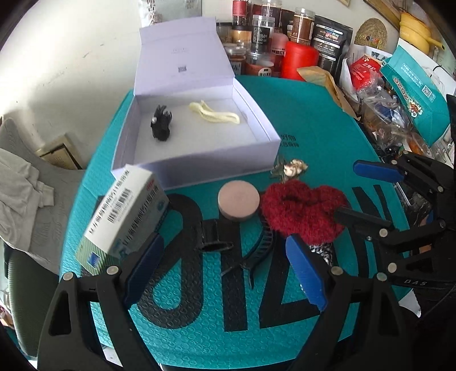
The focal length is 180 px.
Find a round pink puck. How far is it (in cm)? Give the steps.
Position in the image: (238, 197)
Edges: (238, 180), (238, 221)
Size in pixels = 221 − 180 = 41 px
True size ≈ 5.2 cm
Distance from the camera = focal length × true size ÷ size in pixels = 180 × 5.2 ÷ 41 = 22.8 cm
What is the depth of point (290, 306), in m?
0.152
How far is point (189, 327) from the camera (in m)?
0.140
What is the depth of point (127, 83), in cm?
48.5
